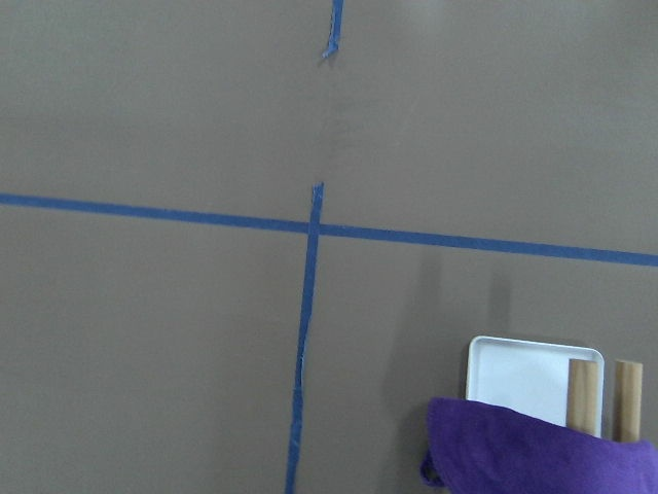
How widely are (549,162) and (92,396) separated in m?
0.457

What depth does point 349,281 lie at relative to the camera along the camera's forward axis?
0.422 metres

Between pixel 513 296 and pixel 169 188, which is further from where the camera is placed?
pixel 169 188

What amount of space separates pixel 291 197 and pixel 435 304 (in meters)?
0.159

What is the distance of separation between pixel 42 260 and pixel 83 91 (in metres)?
0.166

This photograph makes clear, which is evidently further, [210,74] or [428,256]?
[210,74]

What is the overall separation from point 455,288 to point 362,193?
4.59 inches

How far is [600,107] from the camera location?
0.420 metres

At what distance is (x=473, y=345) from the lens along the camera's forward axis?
406 millimetres

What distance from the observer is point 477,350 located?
40.8cm

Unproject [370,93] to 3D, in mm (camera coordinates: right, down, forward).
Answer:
(38, -143, 437)

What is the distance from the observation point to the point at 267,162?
437 mm

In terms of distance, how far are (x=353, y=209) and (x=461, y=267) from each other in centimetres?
10.7

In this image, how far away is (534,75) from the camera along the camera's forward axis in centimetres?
42.7

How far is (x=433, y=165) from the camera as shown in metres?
0.426

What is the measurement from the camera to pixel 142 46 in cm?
45.7

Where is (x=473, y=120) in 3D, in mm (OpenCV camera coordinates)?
(129, -115, 427)

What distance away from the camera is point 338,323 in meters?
0.419

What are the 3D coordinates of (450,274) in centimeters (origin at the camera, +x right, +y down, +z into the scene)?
(10.6, 2.1, 41.6)

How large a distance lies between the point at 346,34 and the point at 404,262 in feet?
0.716
